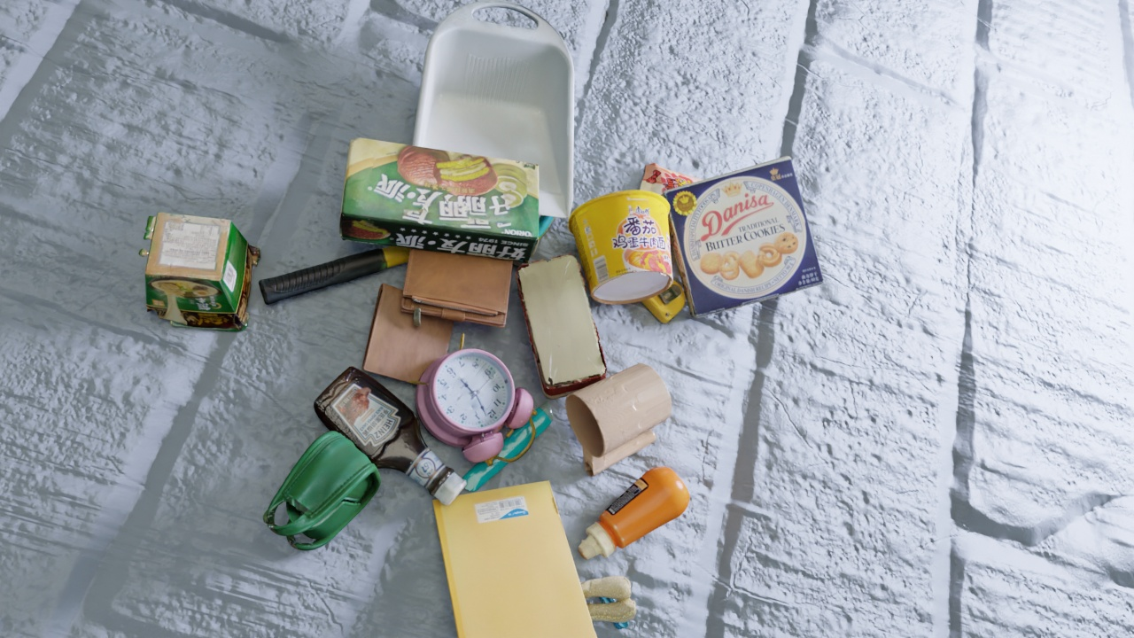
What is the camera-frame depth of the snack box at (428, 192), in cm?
100.9
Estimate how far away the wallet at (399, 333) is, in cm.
100.2
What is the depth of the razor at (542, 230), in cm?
110.9
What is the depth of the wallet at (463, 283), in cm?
101.0
